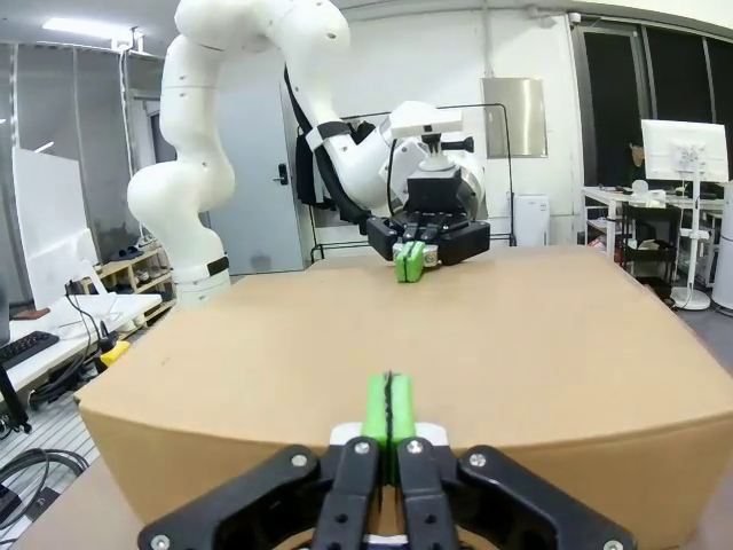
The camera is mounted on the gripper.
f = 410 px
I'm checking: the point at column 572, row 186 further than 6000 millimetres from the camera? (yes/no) no
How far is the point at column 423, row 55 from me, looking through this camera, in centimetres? about 345.7 centimetres
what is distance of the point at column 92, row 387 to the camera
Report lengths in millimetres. about 201 millimetres
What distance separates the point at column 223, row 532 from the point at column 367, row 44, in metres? about 4.196 metres
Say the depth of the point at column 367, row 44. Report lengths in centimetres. about 351.8 centimetres
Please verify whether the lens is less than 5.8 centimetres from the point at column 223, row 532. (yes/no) no
